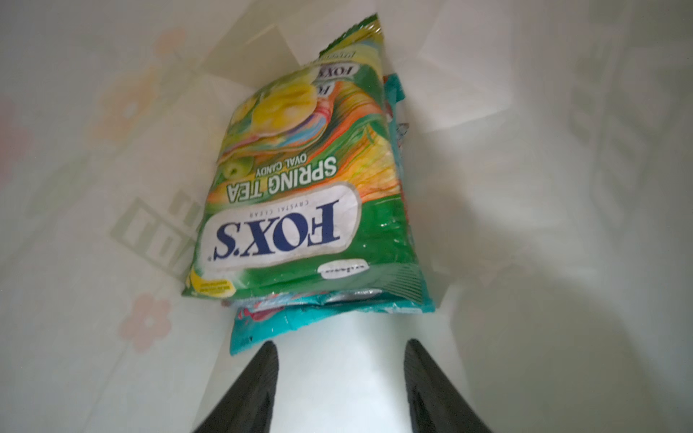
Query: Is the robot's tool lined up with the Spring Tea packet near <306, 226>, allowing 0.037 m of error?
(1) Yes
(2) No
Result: 1
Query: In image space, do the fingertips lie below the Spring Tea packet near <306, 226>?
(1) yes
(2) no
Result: 1
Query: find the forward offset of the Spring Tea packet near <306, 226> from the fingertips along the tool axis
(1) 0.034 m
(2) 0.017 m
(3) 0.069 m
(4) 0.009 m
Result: 3
